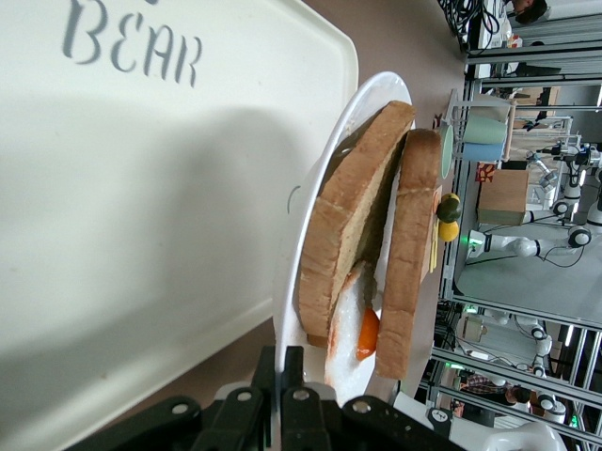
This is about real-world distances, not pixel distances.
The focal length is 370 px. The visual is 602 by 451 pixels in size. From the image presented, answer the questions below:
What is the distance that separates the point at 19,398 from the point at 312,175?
161mm

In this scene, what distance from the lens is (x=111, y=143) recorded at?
18.0cm

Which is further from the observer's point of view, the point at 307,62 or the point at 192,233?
the point at 307,62

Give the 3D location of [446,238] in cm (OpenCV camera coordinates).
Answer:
(43.4, 2.6, 111.0)

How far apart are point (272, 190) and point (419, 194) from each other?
15.4cm

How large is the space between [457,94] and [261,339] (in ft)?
3.51

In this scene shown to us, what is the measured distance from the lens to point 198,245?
242 millimetres

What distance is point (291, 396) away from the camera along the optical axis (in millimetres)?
117

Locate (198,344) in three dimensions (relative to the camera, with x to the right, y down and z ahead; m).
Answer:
(-0.074, 0.080, 0.254)

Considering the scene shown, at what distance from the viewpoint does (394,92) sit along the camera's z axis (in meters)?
0.20

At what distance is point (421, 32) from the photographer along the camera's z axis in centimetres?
66.3

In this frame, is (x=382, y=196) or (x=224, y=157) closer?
(x=382, y=196)

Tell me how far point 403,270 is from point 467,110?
102.9 cm

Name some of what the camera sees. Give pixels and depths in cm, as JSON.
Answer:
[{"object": "egg", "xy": [356, 328], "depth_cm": 20.9}]

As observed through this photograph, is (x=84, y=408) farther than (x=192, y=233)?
No

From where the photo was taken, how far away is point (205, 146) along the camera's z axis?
0.770 feet

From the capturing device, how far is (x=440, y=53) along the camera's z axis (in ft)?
2.75

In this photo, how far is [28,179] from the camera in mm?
151
